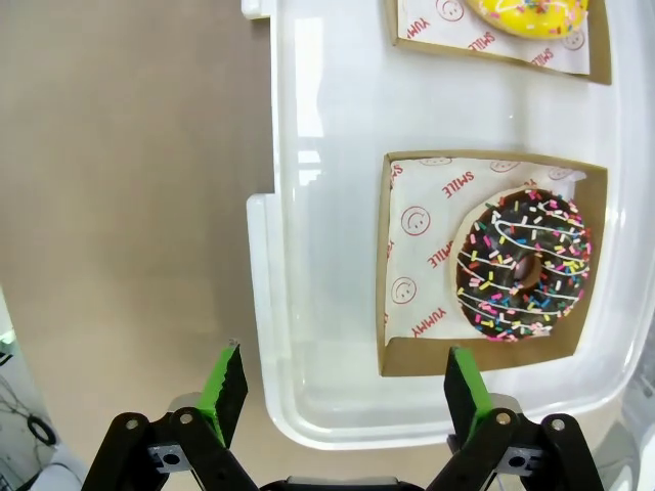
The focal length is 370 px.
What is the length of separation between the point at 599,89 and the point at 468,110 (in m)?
0.108

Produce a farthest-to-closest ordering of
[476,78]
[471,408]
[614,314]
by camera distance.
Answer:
[614,314] → [476,78] → [471,408]

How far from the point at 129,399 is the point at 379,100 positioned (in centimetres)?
30.0

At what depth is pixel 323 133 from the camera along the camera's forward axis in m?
0.202

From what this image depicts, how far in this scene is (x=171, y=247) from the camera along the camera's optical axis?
231mm

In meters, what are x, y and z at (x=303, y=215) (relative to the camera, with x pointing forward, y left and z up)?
(0.215, 0.014, 0.023)

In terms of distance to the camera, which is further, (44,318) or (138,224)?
(44,318)

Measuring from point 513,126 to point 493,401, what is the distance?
6.58 inches

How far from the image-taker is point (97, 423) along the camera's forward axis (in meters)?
0.284

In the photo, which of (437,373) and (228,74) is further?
(437,373)

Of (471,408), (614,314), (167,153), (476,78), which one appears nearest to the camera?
(471,408)

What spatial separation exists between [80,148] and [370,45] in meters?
0.202

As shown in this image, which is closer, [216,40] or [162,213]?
[216,40]

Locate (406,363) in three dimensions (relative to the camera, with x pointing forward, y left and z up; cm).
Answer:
(22.8, -5.0, -6.9)

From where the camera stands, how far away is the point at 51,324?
25.2 cm

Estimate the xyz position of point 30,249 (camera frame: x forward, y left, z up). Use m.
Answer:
(0.232, 0.241, 0.005)

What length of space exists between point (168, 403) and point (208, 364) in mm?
61

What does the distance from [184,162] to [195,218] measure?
36mm

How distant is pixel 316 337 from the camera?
0.237 meters

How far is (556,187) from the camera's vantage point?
20.9 cm

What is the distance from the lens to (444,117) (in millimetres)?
199

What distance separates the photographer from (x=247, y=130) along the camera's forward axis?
0.210 m

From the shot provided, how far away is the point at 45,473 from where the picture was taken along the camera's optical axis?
3.678ft
